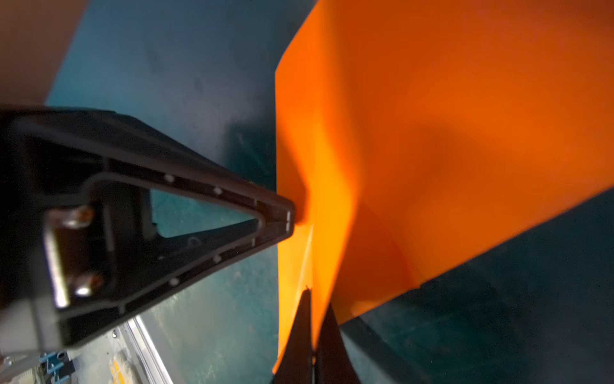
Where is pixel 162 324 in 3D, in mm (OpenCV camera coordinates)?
(-138, 128, 200)

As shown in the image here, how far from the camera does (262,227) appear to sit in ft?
0.284

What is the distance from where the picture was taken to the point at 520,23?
0.053 metres

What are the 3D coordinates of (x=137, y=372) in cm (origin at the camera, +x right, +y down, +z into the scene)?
(-20.1, 21.2, 24.9)

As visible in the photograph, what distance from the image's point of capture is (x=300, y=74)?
88 mm

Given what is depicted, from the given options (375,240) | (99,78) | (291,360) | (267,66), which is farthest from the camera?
(99,78)

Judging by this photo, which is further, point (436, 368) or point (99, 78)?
point (99, 78)

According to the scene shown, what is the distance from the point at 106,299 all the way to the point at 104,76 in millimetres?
229

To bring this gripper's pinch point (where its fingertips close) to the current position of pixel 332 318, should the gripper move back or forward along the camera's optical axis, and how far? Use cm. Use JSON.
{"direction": "back", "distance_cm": 2.0}

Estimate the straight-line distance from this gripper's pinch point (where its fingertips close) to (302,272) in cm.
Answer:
1.1

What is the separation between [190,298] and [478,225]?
190 millimetres

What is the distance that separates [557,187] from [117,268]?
12.9 cm

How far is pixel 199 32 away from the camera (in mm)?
122

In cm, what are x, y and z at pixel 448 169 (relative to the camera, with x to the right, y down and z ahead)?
(4.2, -0.2, 6.5)

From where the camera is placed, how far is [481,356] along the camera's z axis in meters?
0.068

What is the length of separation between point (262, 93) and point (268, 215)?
0.179 feet

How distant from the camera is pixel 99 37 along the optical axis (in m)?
0.199

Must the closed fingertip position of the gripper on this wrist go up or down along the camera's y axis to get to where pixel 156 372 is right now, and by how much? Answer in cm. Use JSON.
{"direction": "down", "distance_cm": 13.7}

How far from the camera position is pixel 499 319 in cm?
6.4

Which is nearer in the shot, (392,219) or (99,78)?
(392,219)

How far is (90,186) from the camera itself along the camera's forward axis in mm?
62

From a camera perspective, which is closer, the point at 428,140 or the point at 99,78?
the point at 428,140

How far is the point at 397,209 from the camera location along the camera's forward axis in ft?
0.245

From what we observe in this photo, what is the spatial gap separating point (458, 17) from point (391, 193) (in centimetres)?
5.1

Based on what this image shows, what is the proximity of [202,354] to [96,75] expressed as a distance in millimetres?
263

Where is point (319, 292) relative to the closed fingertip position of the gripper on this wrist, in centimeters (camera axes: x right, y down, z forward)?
(0.5, -0.8, -0.9)

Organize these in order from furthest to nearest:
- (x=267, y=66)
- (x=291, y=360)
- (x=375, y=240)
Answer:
(x=267, y=66) > (x=375, y=240) > (x=291, y=360)
